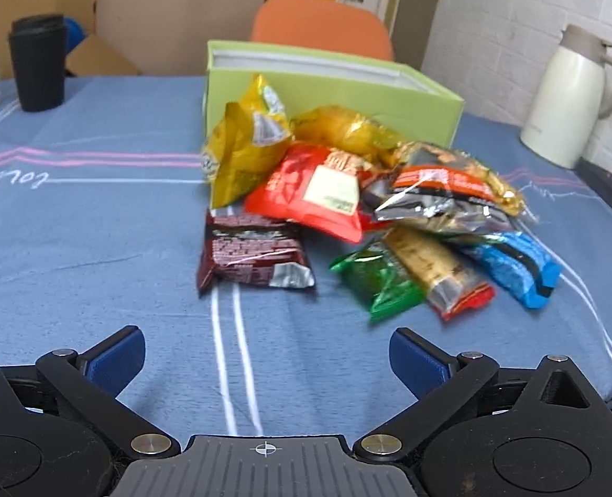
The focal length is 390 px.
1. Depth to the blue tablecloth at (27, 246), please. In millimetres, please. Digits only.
226
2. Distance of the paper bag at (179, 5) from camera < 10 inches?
No.
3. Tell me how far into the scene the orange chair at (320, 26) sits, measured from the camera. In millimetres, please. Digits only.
806
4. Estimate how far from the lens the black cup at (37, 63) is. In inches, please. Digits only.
14.2
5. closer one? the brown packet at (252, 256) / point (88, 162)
brown packet at (252, 256)
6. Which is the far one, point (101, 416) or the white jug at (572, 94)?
white jug at (572, 94)
